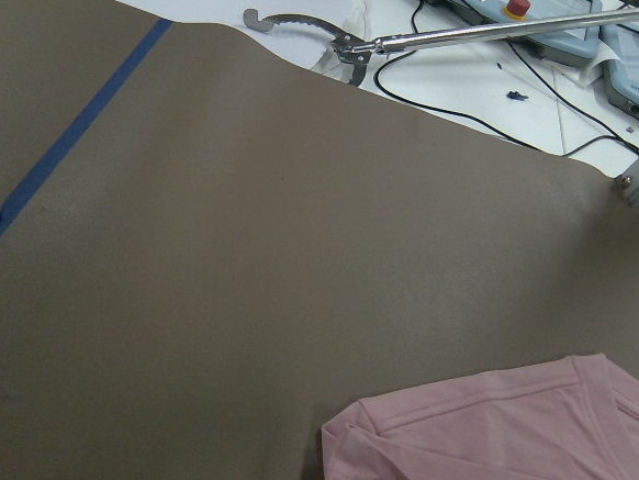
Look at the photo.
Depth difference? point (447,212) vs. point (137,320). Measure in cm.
Around 9.4 cm deeper.

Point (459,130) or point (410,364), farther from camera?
I'd go with point (459,130).

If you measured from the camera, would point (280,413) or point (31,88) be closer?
It looks like point (280,413) is nearer.

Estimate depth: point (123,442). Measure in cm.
I'd estimate 20.8 cm.

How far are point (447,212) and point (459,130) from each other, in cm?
I'd say 9.1 cm.

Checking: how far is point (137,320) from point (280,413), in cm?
Looks like 7.9 cm.

